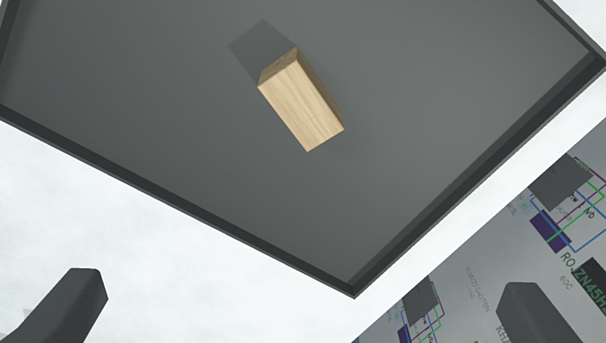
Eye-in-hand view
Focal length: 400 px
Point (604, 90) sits 27 cm from the gripper's fingertips.
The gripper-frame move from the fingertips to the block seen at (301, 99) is 0 cm to the left, 0 cm up and 14 cm forward.
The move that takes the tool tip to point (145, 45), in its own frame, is 10 cm to the left, 3 cm up and 17 cm forward.
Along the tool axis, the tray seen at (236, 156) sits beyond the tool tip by 17 cm.
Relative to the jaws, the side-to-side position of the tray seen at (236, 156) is 5 cm to the left.
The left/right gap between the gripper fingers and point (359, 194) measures 4 cm to the right.
